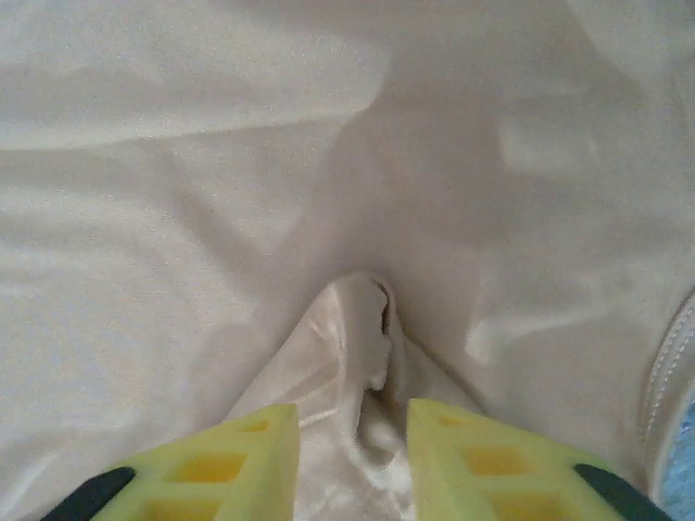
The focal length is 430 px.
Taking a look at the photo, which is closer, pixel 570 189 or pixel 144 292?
pixel 570 189

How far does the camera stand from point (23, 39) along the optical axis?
143mm

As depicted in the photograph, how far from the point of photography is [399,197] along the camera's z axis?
13.6 cm

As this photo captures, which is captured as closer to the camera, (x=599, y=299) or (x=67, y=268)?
(x=599, y=299)

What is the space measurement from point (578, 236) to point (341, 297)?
0.248 feet

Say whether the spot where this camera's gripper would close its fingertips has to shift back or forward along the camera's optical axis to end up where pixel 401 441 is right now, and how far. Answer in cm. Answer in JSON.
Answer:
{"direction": "forward", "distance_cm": 3.7}

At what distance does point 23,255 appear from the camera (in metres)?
0.167

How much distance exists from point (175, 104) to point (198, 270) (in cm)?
5.8

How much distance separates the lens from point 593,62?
117 millimetres

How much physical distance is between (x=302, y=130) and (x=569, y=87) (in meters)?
0.080

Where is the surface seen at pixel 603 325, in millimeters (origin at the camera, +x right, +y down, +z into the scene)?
(82, 21, 136)

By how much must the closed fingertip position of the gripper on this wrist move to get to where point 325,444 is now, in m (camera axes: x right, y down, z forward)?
(-0.009, 0.025, 0.046)

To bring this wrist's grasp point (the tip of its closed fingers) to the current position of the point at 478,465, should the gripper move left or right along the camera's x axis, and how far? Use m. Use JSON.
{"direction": "right", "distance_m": 0.021}

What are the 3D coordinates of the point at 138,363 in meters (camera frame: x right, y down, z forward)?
(-0.086, 0.042, 0.171)

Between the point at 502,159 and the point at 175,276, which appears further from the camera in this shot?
the point at 175,276

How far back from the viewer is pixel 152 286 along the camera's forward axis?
0.160 meters

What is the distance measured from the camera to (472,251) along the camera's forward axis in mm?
137

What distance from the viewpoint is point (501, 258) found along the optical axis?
0.136 meters

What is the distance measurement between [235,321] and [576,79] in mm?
136

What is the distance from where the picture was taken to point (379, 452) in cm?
13.2

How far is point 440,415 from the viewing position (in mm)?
82

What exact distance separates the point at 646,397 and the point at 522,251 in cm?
6.6

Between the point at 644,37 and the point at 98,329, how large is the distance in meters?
0.209

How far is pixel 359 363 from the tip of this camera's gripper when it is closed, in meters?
0.034

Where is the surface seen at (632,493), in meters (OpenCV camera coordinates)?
(0.038, 0.031, 0.057)
